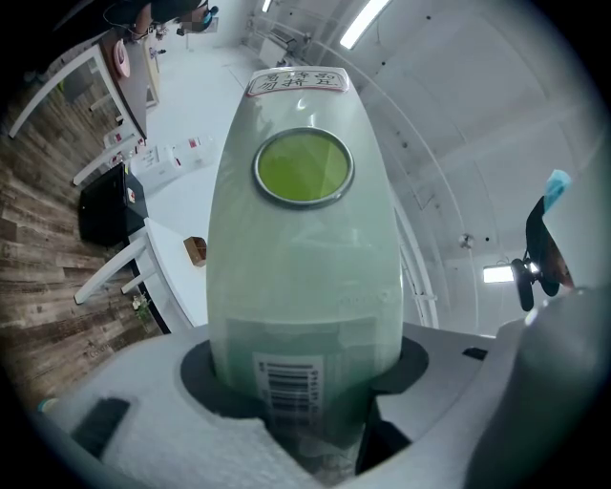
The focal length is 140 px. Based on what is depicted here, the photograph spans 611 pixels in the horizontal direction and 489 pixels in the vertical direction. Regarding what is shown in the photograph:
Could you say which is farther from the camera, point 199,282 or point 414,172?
point 414,172

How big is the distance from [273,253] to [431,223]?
2.38 meters

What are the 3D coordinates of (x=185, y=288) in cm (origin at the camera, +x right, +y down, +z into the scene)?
(-54.5, 20.6, 52.9)

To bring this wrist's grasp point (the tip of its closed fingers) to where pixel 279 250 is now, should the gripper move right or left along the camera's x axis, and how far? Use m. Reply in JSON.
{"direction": "left", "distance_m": 0.021}

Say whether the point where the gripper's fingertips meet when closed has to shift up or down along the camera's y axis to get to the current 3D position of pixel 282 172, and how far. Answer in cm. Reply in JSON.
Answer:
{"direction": "up", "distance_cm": 9.7}

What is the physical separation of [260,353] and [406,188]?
7.721 feet

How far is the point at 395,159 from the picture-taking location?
1684mm

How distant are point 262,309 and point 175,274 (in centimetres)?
70.8

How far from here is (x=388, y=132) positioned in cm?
160.5

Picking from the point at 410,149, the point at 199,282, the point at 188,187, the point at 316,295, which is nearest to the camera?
the point at 316,295

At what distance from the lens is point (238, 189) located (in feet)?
0.26

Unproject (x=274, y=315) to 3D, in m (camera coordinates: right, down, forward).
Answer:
(-0.015, 0.036, 0.066)

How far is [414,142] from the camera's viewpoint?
1413mm

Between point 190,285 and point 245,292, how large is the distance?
77.6 centimetres

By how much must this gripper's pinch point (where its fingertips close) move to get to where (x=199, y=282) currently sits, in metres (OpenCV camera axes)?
(-0.610, 0.164, 0.583)

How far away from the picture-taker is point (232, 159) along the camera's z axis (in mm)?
84

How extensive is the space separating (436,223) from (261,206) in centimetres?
239.0

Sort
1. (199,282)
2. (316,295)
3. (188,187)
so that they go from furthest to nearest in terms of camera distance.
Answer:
(188,187) > (199,282) > (316,295)

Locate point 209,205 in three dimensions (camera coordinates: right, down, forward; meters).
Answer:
(-0.887, -0.351, 1.167)

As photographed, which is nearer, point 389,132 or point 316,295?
point 316,295

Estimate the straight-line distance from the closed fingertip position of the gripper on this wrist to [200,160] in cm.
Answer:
170.4

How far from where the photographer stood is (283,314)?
66 mm

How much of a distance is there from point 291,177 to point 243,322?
0.279 ft

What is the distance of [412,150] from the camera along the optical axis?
147.7 centimetres

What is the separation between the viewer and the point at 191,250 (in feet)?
2.53

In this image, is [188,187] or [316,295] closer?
[316,295]

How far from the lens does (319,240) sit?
0.07 m
